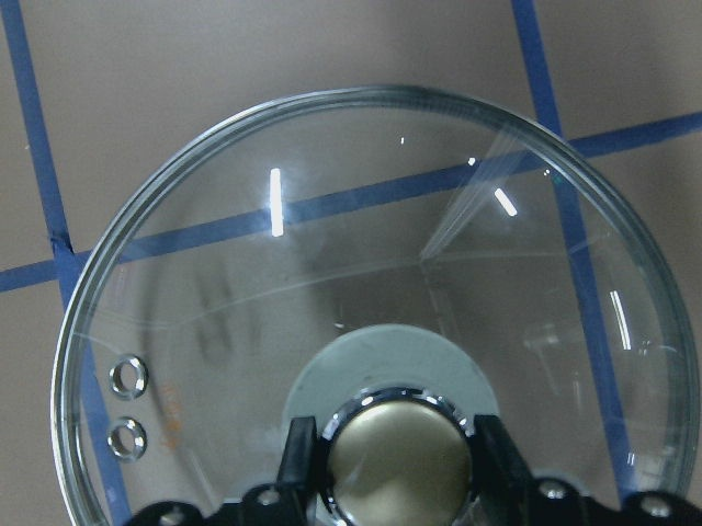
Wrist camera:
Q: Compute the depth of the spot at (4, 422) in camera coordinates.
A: 10.1 inches.
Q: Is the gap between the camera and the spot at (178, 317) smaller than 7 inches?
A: No.
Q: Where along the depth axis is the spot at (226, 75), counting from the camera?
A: 9.7 inches.
